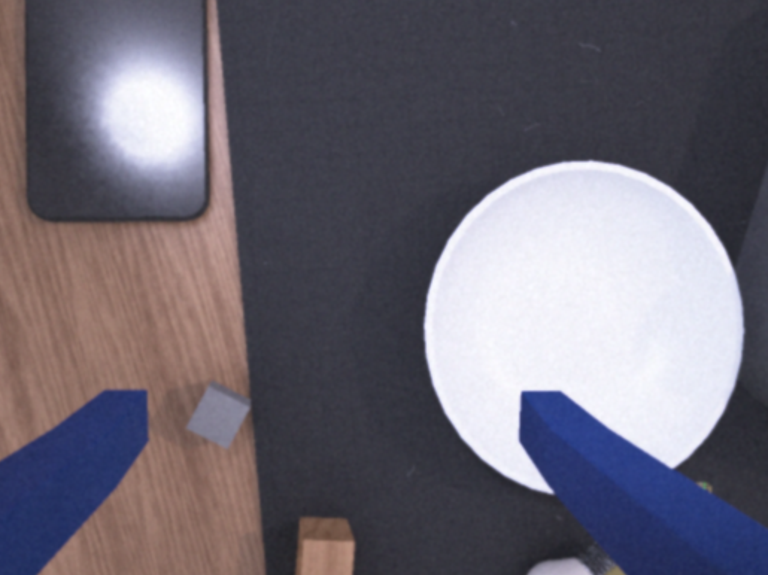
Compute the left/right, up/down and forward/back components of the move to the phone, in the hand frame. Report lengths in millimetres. 96 millimetres left / 97 millimetres up / 183 millimetres forward
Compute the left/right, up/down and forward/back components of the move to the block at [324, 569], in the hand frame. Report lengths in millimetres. 5 millimetres left / 115 millimetres down / 135 millimetres forward
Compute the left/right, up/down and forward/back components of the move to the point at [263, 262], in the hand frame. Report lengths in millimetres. 33 millimetres left / 8 millimetres up / 181 millimetres forward
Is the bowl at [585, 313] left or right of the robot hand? right
